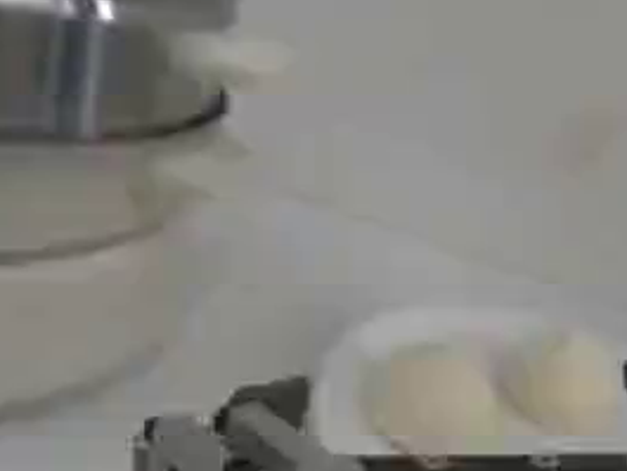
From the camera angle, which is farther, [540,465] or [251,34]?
[251,34]

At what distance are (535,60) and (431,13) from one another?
0.103m

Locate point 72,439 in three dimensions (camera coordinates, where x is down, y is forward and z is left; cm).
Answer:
(10.6, 43.5, 12.5)

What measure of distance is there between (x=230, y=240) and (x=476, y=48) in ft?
0.932

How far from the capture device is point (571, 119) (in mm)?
678

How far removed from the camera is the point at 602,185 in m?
0.692

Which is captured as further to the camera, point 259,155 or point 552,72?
point 259,155

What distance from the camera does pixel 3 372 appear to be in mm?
408

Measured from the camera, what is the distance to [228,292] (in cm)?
62.9

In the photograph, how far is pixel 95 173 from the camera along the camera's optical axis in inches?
15.19

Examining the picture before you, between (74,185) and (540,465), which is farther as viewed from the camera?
(74,185)

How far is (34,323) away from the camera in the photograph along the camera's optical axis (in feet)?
1.325

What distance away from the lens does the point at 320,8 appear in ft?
2.280

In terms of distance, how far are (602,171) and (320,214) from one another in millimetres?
272

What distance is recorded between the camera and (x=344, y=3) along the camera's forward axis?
68.9 cm

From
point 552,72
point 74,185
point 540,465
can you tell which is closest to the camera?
point 540,465

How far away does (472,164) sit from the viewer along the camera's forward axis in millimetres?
711

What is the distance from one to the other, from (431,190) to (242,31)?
0.746 ft

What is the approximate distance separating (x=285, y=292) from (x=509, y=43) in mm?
294

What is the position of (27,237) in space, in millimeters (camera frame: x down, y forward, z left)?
(0, 383, 131)

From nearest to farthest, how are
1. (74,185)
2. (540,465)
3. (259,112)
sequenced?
1. (540,465)
2. (74,185)
3. (259,112)

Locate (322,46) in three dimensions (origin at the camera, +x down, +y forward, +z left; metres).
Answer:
(-0.173, 0.706, -0.010)

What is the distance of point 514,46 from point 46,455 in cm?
48.9
